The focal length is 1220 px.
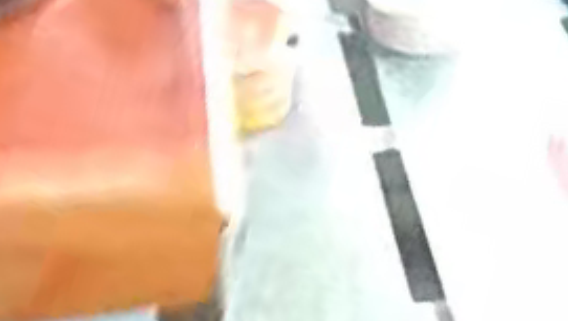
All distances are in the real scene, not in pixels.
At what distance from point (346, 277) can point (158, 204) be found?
0.589 metres

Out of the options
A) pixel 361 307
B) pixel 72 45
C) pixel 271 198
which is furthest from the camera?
pixel 271 198

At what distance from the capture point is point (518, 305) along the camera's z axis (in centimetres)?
96.0

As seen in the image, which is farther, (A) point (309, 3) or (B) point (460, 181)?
(A) point (309, 3)

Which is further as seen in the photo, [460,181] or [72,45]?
[460,181]

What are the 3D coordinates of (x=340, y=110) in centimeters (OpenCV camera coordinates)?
(5.3, -4.7, 116.0)

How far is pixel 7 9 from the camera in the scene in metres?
0.480

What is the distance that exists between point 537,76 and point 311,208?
0.302m

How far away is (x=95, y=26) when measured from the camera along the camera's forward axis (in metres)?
0.481

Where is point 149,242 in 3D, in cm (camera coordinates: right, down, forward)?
(-4.3, 2.6, 39.4)

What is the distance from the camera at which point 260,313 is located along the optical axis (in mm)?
923

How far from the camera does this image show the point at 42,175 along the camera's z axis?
405 mm

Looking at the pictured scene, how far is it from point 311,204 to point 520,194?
0.187m

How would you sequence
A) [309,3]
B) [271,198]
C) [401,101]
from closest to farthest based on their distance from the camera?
[271,198] → [401,101] → [309,3]

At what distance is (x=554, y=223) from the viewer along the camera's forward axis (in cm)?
104.5

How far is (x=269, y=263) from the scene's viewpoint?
0.971m

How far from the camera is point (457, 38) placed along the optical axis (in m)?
1.244

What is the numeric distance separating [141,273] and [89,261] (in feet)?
0.058

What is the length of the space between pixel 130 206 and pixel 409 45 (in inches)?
34.27

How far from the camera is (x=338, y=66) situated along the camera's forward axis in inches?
48.08

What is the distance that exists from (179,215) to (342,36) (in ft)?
2.943

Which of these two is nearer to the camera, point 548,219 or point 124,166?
point 124,166

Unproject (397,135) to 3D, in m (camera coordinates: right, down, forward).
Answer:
(0.105, -0.023, 1.139)
